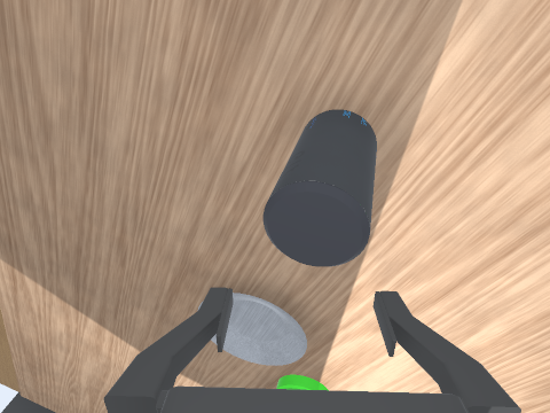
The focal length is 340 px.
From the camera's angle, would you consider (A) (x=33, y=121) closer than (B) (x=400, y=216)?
No

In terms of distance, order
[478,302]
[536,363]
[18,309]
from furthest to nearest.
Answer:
[18,309], [536,363], [478,302]

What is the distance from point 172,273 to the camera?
18.88 inches

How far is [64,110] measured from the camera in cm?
36.2

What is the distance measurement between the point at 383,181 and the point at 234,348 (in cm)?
35.5

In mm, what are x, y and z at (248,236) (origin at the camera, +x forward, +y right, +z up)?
(397, -31, -35)

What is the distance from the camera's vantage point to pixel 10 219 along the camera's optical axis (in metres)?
0.510

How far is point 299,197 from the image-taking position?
19.4 cm

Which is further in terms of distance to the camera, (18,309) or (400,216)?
(18,309)

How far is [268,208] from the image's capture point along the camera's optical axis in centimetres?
20.7

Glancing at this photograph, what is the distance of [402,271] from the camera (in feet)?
1.195

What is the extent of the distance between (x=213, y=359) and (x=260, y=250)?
0.980ft

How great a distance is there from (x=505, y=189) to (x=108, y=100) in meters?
0.373

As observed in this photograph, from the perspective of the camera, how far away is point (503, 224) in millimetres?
301

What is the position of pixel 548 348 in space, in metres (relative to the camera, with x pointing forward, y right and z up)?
(0.372, 0.302, -0.156)

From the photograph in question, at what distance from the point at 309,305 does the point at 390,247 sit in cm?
14.4

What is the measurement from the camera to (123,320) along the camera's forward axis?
1.968ft
